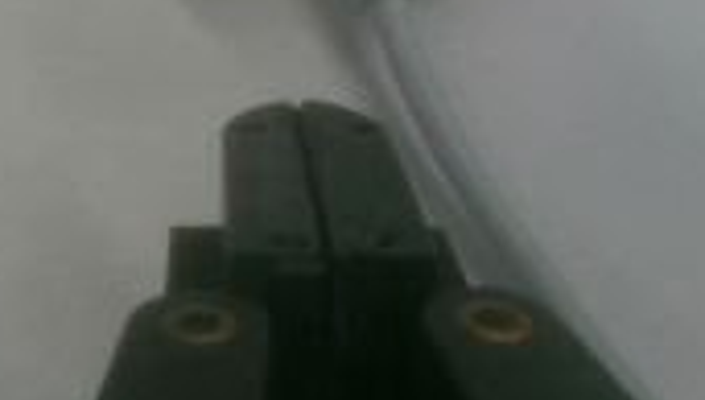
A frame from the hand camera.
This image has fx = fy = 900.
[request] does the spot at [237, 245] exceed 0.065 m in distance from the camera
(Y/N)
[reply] Y
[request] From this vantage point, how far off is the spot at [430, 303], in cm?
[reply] That's 7.9 cm.
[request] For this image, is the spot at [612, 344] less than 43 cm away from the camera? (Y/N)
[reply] Y
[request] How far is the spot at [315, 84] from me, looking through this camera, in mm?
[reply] The camera is 175 mm from the spot at [315, 84].
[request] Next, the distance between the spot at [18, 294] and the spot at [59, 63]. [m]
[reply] ~0.044 m
